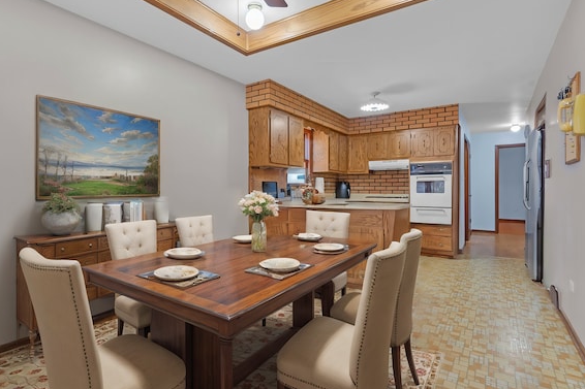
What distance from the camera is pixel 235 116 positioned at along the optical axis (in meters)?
4.30

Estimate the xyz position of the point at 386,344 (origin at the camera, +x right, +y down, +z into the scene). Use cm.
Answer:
(38, 61, 132)

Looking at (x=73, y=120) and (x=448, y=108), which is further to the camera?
(x=448, y=108)

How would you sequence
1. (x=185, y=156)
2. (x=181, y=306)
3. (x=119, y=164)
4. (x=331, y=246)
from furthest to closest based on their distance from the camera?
1. (x=185, y=156)
2. (x=119, y=164)
3. (x=331, y=246)
4. (x=181, y=306)

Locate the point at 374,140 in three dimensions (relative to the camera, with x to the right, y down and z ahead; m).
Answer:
(1.57, -1.03, 6.26)

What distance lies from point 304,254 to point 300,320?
1.70ft

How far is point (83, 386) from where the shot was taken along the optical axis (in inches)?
41.2

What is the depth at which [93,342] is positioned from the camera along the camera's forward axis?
1.06 m

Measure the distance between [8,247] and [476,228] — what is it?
9.00m

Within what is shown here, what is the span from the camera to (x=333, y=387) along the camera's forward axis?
125 cm

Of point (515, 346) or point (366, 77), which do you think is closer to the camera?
point (515, 346)

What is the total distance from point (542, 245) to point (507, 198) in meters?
5.26

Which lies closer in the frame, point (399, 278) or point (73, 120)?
point (399, 278)

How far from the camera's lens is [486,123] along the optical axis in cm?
688

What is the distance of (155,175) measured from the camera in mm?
3266

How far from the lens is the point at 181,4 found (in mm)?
2610

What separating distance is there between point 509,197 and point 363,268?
6.45 m

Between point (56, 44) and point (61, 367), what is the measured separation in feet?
8.30

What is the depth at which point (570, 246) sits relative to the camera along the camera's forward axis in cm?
255

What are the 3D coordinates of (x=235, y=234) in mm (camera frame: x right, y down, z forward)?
(-777, 546, 4320)

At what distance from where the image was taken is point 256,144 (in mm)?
4418

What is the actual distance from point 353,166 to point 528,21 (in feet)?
12.7

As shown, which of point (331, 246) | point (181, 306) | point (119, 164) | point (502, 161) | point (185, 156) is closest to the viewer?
point (181, 306)
